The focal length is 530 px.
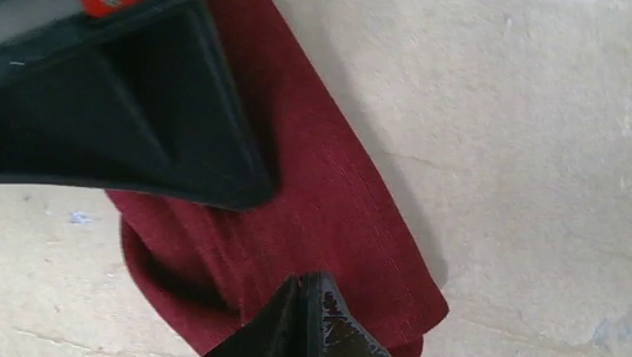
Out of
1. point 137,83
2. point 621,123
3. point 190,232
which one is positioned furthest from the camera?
point 190,232

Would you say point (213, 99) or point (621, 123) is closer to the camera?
point (213, 99)

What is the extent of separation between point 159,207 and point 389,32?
0.313ft

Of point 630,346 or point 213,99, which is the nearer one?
point 213,99

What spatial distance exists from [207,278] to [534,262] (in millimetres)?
112

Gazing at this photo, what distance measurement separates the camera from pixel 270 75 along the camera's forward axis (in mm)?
165

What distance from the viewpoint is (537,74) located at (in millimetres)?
161

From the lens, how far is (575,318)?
0.581 feet

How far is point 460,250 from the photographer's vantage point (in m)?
0.180

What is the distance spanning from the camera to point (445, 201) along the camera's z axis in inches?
6.95

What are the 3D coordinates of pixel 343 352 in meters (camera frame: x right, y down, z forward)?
(0.005, 0.030, 0.089)

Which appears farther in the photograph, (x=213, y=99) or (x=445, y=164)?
(x=445, y=164)

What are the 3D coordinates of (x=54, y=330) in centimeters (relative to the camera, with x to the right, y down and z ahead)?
(-10.9, 6.4, 22.4)

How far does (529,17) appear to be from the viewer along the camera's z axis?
6.20 inches

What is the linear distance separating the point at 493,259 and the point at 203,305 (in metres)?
0.101

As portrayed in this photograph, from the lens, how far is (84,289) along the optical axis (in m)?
0.215

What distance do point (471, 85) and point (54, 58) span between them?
117mm

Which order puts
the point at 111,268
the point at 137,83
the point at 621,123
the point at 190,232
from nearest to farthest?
the point at 137,83
the point at 621,123
the point at 190,232
the point at 111,268

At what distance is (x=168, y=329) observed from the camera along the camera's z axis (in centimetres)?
21.2

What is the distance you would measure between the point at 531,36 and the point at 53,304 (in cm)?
20.7

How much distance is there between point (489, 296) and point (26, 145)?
0.486ft

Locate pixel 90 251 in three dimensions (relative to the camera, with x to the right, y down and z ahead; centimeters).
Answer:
(-8.8, 2.9, 21.0)

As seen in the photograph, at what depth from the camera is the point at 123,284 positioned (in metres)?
0.211
